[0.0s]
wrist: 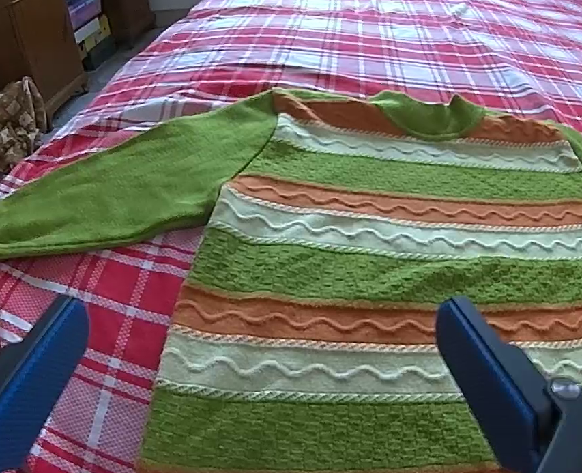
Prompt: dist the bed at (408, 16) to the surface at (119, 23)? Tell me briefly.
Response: Roughly 69.7 in.

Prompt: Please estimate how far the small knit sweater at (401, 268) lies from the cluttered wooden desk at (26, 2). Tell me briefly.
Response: The distance is about 62.9 in.

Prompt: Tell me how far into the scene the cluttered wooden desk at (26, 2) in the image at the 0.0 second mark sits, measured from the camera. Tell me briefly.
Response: About 44.6 in.

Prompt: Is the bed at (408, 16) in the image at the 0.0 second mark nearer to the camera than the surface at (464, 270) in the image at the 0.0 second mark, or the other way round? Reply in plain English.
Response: The surface at (464, 270) in the image at the 0.0 second mark, by the look of it.

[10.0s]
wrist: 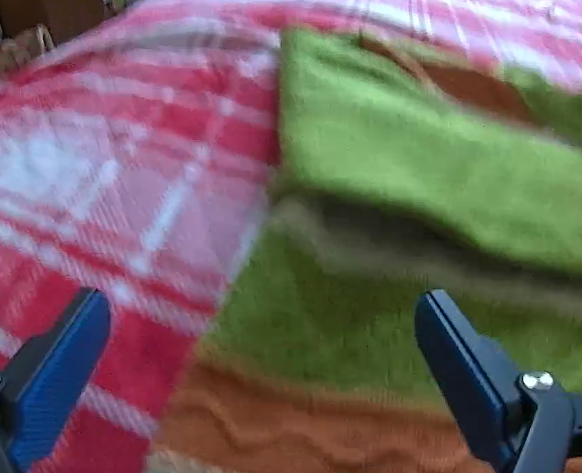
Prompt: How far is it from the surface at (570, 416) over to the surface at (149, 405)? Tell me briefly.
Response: 4.6 in

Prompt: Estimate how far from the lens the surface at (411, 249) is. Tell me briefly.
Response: That's 6.8 in.

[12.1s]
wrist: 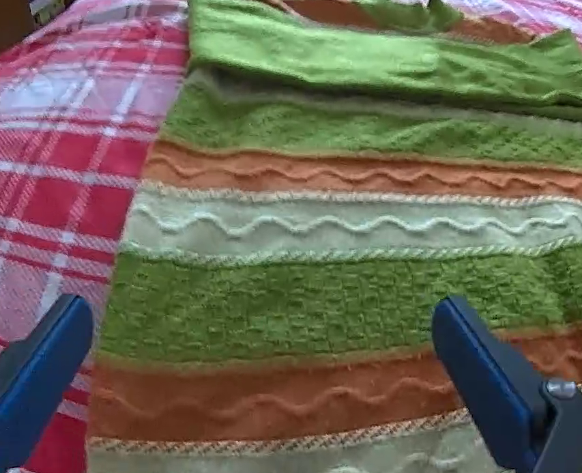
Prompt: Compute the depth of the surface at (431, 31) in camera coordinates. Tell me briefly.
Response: Close to 15.0 in.

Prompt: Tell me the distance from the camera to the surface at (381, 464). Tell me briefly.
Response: I'd estimate 5.6 in.

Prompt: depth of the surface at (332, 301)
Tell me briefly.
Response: The surface at (332, 301) sits about 7.2 in away.

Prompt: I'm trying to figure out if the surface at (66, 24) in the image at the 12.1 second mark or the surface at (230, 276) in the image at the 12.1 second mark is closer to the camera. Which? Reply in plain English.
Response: Should be the surface at (230, 276) in the image at the 12.1 second mark.

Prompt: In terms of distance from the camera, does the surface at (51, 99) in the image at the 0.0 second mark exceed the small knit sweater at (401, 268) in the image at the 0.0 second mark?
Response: Yes.

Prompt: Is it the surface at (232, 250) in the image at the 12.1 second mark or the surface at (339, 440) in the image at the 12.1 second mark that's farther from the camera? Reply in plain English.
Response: The surface at (232, 250) in the image at the 12.1 second mark.

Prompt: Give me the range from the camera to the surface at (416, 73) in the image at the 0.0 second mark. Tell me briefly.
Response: 21.1 in.

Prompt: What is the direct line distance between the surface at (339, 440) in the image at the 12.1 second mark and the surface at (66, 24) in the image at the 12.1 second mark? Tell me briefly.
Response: Close to 17.5 in.

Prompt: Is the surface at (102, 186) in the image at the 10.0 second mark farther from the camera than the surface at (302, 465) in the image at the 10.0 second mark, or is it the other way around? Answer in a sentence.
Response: That's the surface at (102, 186) in the image at the 10.0 second mark.

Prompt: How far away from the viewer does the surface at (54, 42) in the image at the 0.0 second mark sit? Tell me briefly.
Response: Depth: 53.5 in.

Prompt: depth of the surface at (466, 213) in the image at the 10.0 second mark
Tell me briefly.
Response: Close to 7.0 in.

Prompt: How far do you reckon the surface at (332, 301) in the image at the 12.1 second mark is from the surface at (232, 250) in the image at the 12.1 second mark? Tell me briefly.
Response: Around 2.0 in.

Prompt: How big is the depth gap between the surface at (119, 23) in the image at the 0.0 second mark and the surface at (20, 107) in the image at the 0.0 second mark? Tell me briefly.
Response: Roughly 24.6 in.

